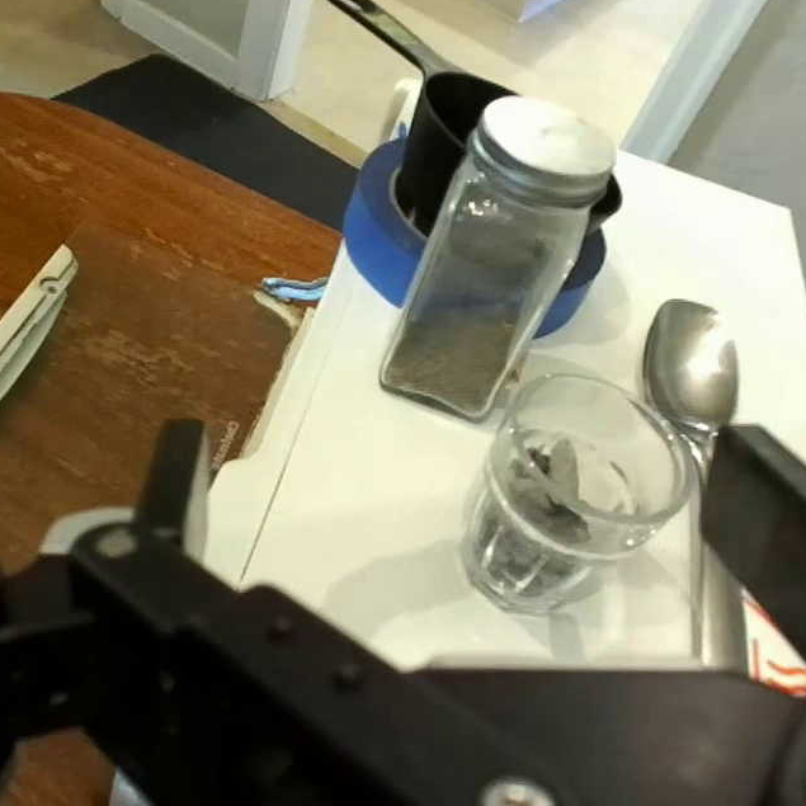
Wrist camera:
> Drag the taller jar horizontally toward the nearest side edge of the frame. Which of its sides is at the front, right or left?
right
> If the picture were mirrored horizontally, on which side of the blue tape roll would the taller jar show up, left or right?
left
